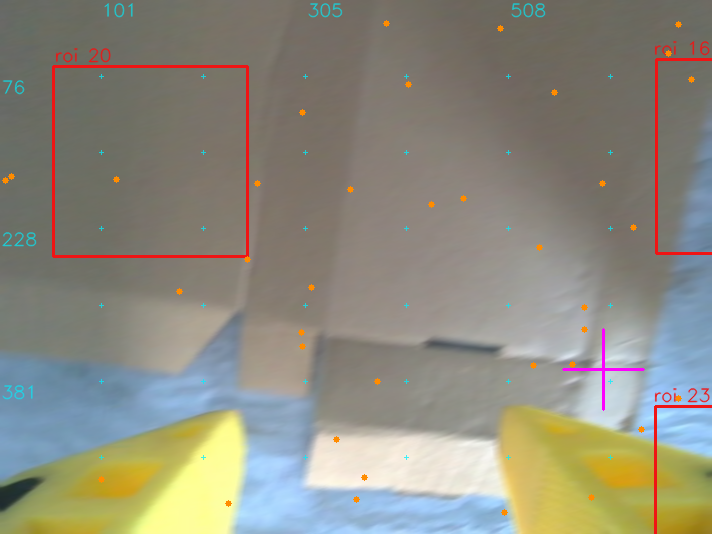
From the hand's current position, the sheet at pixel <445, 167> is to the right.
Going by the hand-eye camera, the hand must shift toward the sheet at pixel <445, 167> up.
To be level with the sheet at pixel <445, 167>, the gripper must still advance 14 cm.
